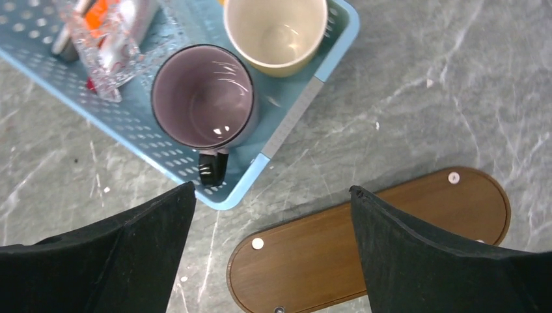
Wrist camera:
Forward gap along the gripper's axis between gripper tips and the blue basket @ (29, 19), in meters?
0.207 meters
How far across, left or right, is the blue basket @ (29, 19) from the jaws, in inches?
9.9 inches left
